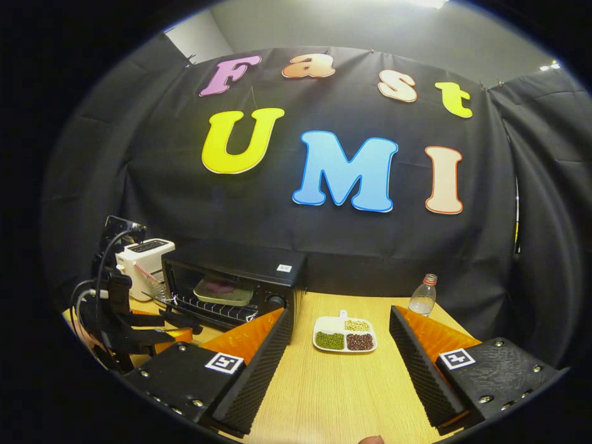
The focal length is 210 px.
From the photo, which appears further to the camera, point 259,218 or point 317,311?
point 259,218

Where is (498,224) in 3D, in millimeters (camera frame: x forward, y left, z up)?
(507, -804, -3)

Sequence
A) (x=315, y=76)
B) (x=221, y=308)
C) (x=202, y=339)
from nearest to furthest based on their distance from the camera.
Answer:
(x=202, y=339) → (x=221, y=308) → (x=315, y=76)

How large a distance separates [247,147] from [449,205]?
2.564ft

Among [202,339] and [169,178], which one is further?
[169,178]

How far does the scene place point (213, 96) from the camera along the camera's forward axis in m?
0.72

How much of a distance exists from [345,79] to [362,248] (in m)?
0.79

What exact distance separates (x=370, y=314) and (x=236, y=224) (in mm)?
567

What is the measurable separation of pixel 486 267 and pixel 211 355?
925 millimetres

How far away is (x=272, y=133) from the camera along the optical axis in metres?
0.67

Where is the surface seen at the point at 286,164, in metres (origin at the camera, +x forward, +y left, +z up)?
(0.668, 0.038, 0.223)

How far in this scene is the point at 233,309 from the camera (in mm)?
432

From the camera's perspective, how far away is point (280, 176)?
2.209 feet

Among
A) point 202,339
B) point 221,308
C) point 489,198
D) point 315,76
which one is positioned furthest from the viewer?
point 315,76

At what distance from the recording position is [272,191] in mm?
682

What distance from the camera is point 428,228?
1.937 ft

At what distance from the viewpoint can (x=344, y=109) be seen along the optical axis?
0.63 m

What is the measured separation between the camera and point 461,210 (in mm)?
562

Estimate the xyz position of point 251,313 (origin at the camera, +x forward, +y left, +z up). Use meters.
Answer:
(0.423, 0.114, -0.239)

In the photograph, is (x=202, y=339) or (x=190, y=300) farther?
(x=190, y=300)

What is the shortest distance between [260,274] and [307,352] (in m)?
0.23

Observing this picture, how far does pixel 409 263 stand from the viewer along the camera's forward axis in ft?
1.99

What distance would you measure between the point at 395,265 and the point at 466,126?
76.4cm
